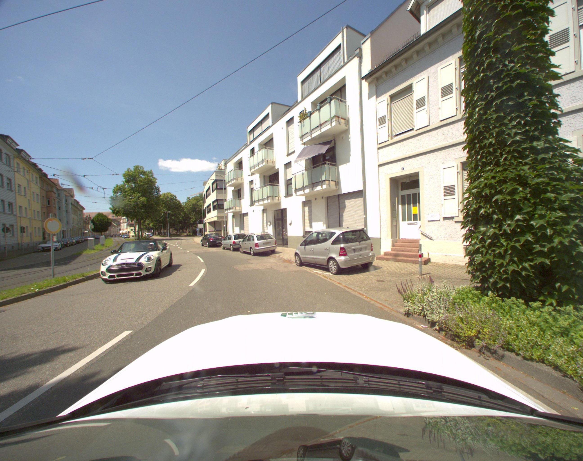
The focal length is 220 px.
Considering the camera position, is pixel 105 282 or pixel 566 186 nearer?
pixel 566 186

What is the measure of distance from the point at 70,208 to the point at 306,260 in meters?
89.5

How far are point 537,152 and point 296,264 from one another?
821cm

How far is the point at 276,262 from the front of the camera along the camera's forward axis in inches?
437

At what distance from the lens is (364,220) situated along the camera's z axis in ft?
34.8

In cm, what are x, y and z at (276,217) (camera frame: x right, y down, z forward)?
(-168, -103, 1905)

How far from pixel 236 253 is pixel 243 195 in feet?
31.1

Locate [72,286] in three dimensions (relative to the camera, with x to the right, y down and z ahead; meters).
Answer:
(-7.55, 1.92, 7.40)

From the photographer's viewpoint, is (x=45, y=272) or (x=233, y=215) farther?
(x=233, y=215)

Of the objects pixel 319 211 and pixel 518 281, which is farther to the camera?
pixel 319 211

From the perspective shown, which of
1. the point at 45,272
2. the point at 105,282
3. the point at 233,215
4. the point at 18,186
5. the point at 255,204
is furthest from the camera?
the point at 18,186

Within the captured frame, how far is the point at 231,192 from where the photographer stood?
27181 mm

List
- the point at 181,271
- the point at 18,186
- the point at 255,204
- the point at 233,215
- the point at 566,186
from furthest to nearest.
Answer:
the point at 18,186 → the point at 233,215 → the point at 255,204 → the point at 181,271 → the point at 566,186

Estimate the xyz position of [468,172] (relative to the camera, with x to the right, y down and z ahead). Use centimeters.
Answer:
(280, -90, 353)

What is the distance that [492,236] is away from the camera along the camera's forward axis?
3.03 meters

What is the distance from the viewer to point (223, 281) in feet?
22.2

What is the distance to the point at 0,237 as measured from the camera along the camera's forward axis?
2569 centimetres

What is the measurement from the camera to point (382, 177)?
10.1 meters

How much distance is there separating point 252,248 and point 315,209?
475 centimetres

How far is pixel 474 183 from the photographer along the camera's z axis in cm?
311

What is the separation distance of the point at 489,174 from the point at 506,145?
0.46m

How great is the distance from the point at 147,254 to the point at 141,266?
0.58 meters

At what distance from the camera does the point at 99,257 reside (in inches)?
692
